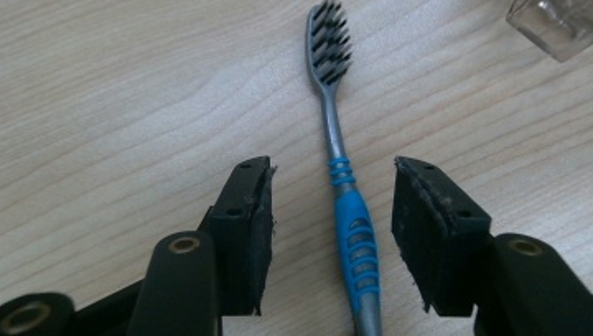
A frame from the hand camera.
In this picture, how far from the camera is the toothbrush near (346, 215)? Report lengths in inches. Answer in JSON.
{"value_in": 4.6}
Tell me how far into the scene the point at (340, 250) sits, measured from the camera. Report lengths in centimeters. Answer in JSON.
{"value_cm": 11.8}
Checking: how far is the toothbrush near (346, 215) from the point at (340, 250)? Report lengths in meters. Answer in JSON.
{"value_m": 0.012}
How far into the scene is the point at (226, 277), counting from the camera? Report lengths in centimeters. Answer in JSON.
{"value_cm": 7.5}
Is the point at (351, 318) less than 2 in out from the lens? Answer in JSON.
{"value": false}
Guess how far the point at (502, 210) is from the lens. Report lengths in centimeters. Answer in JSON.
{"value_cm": 12.5}
